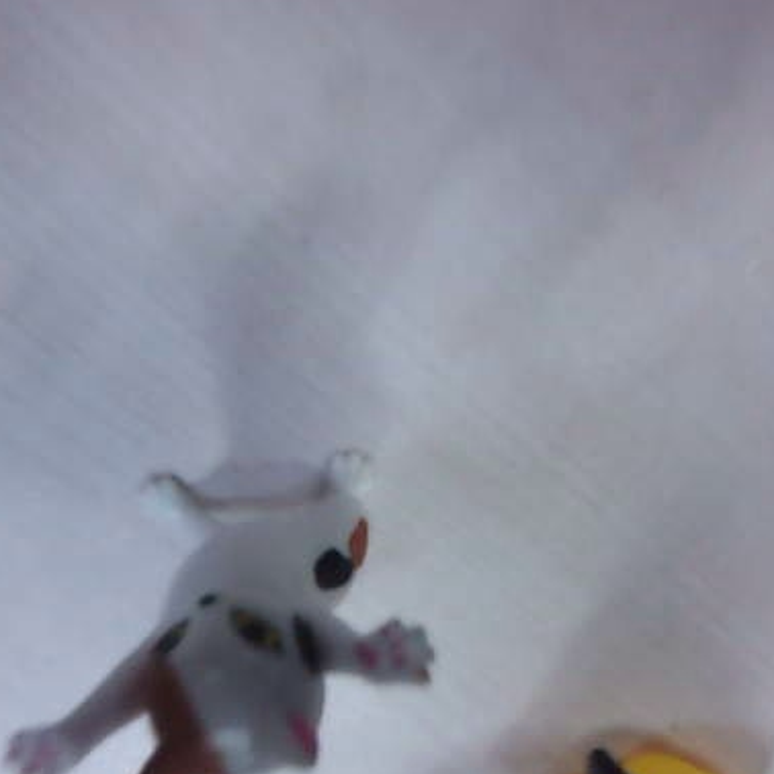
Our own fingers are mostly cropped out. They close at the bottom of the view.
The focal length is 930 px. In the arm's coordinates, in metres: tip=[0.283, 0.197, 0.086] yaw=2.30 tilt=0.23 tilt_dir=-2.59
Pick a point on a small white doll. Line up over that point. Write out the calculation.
Small white doll: at (224, 678)
Where the gripper would land: (260, 766)
Offset right in the picture: about -0.004 m
Offset up in the picture: about 0.009 m
Picture right, in the arm's axes = (cos(yaw), sin(yaw)) = (cos(2.30), sin(2.30)) = (-0.666, 0.746)
Picture up, in the arm's axes = (-sin(yaw), cos(yaw)) = (-0.746, -0.666)
Move = offset right * picture right + offset up * picture up = -0.004 * (-0.666, 0.746) + 0.009 * (-0.746, -0.666) = (-0.004, -0.009) m
Target = tip + move = (0.283, 0.197) + (-0.004, -0.009) = (0.279, 0.188) m
Length of the move = sqrt((-0.004)^2 + (-0.009)^2) = 0.010 m
Lined up to begin with (within 0.02 m)? 0.010 < 0.02, so yes
